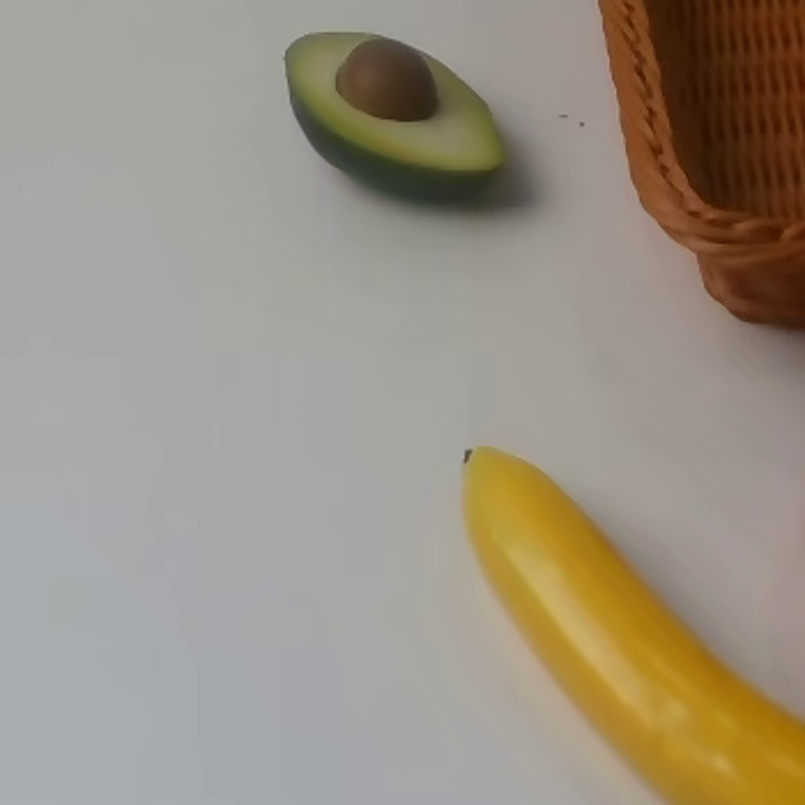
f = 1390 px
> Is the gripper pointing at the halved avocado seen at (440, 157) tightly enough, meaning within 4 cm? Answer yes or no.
no
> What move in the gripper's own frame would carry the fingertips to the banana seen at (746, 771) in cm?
9.2 right, 16.0 down, 17.2 forward
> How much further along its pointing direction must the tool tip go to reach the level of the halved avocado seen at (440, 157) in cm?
37.8
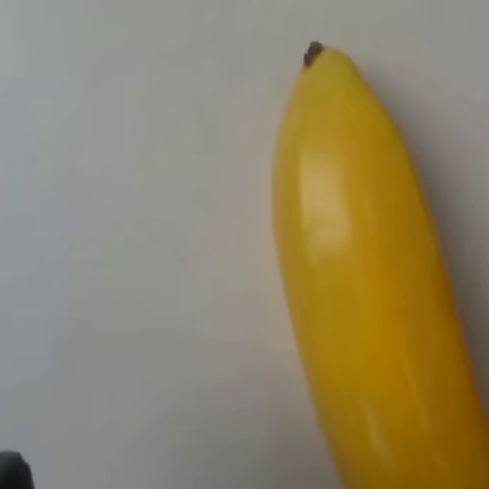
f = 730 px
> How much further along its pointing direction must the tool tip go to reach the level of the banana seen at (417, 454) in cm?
2.4
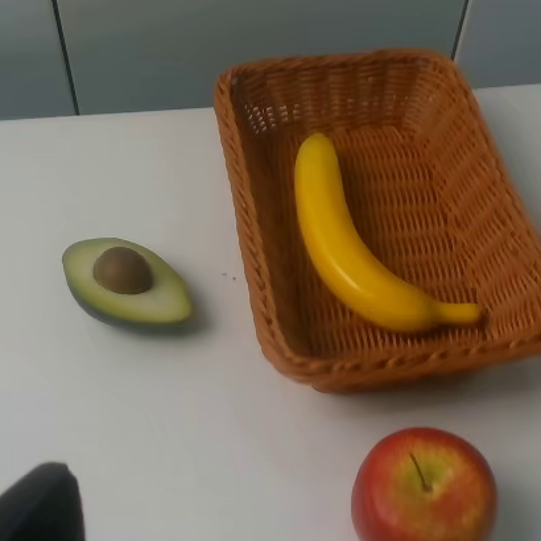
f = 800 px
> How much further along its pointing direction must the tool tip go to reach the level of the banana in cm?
38.1
